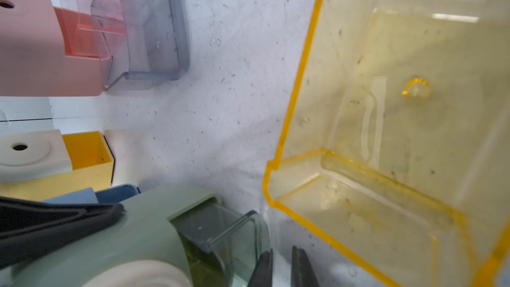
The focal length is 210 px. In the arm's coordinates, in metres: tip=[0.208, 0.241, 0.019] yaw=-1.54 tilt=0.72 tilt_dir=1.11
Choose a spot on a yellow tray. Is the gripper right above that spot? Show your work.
Yellow tray: at (442, 105)
Going straight down, the gripper lands at: (291, 254)
Error right in the image ≈ 0.051 m
Error up in the image ≈ 0.064 m
Image right, in the arm's axes = (cos(yaw), sin(yaw)) = (cos(-1.54), sin(-1.54)) = (0.031, -1.000)
Image up, in the arm's axes = (-sin(yaw), cos(yaw)) = (1.000, 0.031)
Move = error right × image right + error up × image up = 0.051 × (0.031, -1.000) + 0.064 × (1.000, 0.031) = (0.066, -0.049) m
Target = tip + move = (0.208, 0.241) + (0.066, -0.049) = (0.274, 0.192) m
Distance to move = √(0.066² + (-0.049)²) = 0.082 m
Lined up (within 0.02 m)? 0.082 ≥ 0.02, so no
